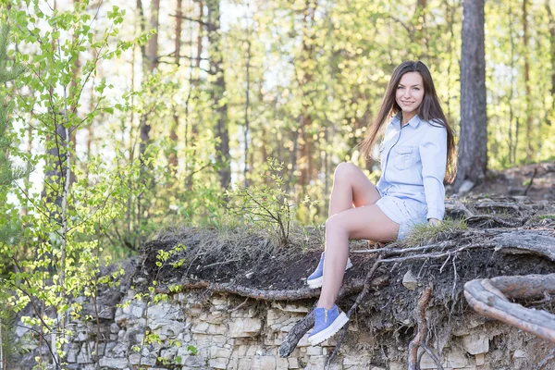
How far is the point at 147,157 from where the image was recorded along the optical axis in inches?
216

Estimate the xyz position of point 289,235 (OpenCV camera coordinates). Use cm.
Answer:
(9, 41, 491)

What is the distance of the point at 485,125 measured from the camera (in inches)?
324

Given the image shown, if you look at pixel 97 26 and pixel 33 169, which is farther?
pixel 97 26

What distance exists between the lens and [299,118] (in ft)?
46.5

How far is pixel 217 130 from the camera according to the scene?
11578 millimetres

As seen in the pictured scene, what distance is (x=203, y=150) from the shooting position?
28.9 feet

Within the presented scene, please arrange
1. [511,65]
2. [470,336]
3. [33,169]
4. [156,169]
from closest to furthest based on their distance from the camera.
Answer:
[470,336], [33,169], [156,169], [511,65]

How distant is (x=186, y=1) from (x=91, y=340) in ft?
36.0

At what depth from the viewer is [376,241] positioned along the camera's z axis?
161 inches

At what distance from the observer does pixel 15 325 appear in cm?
576

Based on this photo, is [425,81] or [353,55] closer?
[425,81]

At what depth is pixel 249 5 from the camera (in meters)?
11.3

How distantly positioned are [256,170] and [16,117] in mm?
10343

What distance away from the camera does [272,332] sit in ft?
14.7

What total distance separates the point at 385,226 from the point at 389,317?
1.91 ft

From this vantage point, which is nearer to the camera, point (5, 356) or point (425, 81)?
point (425, 81)

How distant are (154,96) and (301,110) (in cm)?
584

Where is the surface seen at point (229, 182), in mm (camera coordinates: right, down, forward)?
(-835, -41, 10625)

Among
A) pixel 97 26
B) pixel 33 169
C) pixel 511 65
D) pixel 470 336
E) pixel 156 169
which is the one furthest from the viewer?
pixel 511 65

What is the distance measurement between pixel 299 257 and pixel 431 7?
939cm

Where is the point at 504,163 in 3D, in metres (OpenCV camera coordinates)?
(3.48, -0.33, 9.28)

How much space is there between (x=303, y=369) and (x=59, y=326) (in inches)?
80.0
